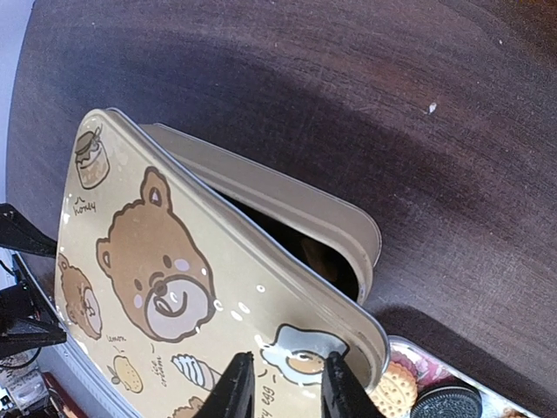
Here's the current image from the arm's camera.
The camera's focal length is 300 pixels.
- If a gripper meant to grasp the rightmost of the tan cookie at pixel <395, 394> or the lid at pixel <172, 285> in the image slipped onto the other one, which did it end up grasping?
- the lid
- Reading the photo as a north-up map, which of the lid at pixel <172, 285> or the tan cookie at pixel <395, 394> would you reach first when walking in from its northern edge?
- the lid
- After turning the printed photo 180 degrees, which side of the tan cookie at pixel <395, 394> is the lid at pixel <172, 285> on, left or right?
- right
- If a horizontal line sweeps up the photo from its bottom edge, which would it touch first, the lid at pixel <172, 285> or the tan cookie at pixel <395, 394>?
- the tan cookie
